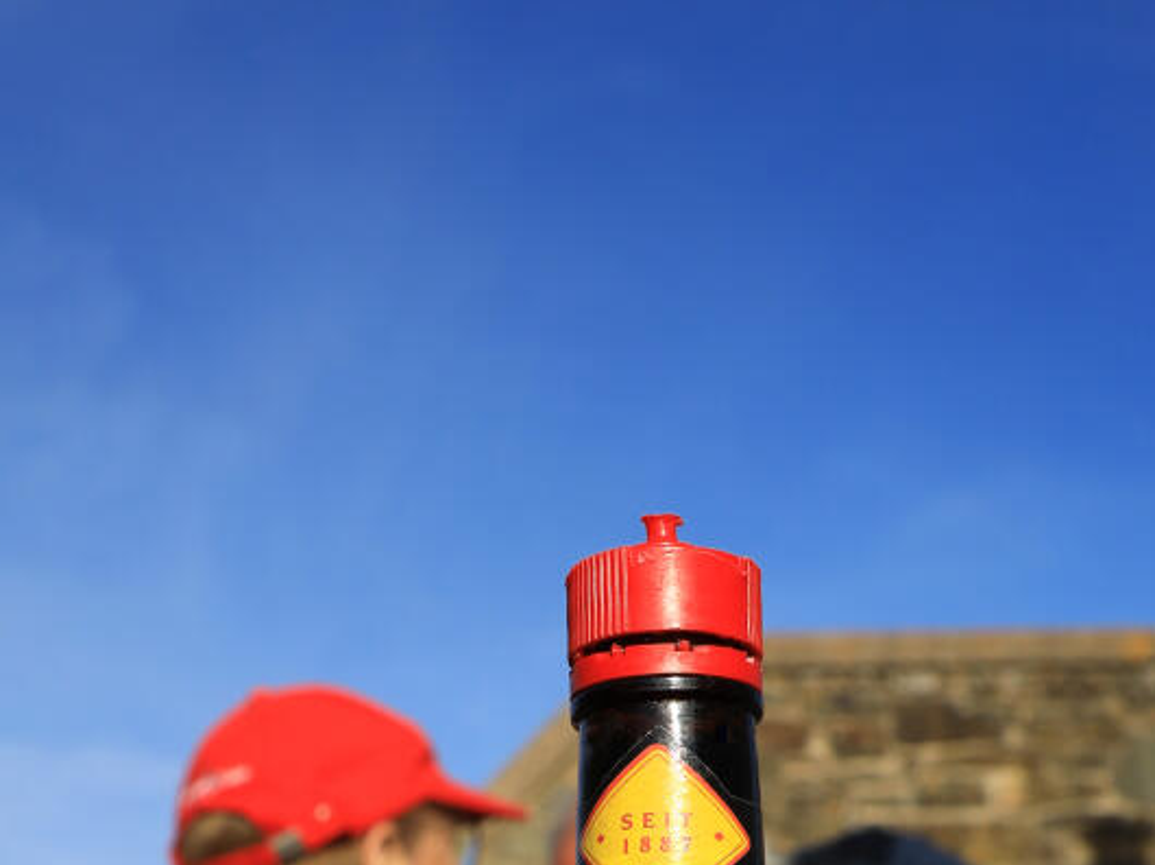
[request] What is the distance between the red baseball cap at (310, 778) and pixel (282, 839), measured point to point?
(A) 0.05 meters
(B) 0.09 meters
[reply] A
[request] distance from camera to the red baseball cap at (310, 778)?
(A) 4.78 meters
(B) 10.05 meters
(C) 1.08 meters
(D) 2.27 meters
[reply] D
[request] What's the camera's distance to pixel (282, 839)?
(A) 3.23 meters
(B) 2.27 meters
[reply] B
